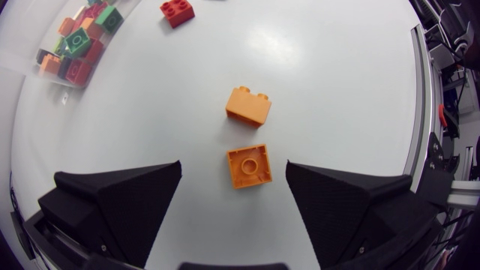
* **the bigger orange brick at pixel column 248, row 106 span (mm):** 31
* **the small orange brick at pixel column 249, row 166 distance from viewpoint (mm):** 137
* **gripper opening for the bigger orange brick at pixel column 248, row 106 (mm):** 20
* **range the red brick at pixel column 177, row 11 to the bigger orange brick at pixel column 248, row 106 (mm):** 138
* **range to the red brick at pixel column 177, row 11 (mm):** 155
